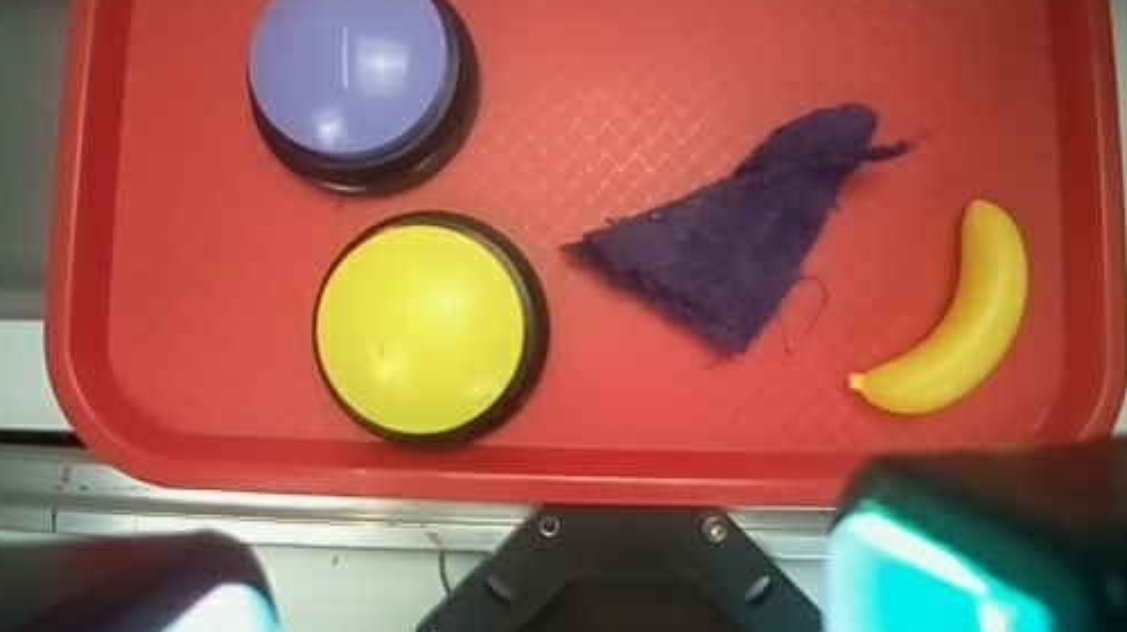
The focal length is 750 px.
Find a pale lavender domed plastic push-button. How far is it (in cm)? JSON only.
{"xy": [362, 62], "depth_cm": 25.1}
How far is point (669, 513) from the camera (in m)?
0.265
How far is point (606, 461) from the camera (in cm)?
27.2
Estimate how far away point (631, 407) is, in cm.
28.0
